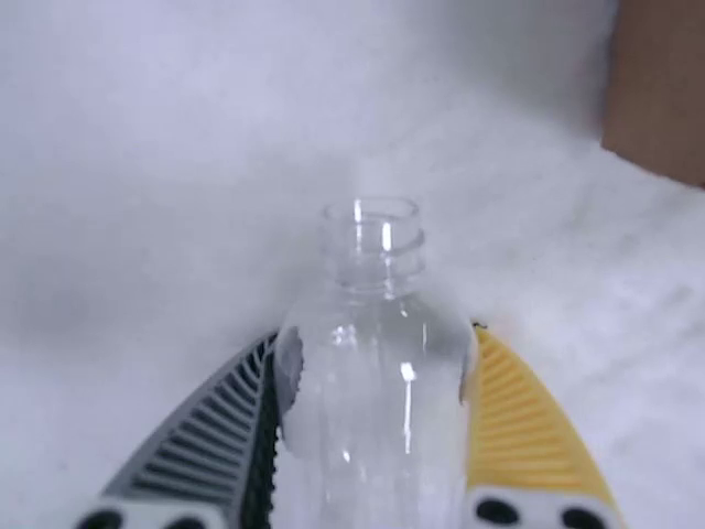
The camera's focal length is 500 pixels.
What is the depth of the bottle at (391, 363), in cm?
13.0
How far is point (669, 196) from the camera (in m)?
0.112
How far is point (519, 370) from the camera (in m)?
0.121
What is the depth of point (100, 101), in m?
0.103
